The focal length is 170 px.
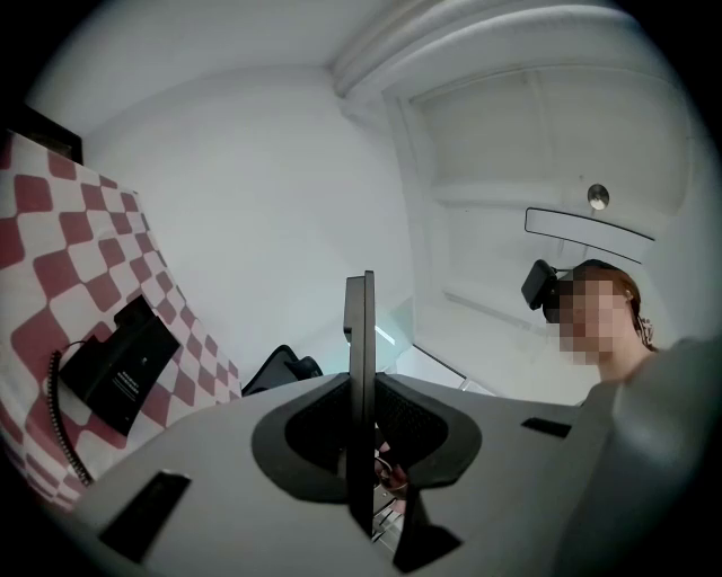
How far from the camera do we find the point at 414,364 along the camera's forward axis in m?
2.12

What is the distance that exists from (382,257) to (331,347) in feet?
3.15

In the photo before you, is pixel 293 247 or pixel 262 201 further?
pixel 293 247

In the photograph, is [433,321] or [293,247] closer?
[293,247]

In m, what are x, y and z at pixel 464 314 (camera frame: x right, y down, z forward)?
(1.398, 0.337, 2.078)

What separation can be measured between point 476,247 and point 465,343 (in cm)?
120.5

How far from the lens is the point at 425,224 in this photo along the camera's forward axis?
1.67 m

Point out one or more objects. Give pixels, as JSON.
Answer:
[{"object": "coiled cord", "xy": [55, 415]}]

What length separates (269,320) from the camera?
115.4 centimetres

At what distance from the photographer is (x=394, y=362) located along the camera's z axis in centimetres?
207.6

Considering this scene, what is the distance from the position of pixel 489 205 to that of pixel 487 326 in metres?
1.37

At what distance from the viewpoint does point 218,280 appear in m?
0.89

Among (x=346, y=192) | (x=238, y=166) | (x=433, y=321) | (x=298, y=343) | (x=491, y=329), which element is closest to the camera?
(x=238, y=166)

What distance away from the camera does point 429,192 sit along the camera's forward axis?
1.56 metres

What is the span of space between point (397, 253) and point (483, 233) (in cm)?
90.4

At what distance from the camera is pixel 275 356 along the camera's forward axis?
3.038 feet

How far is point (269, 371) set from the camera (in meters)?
0.89

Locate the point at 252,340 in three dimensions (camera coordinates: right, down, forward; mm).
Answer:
(-815, 383, 1126)
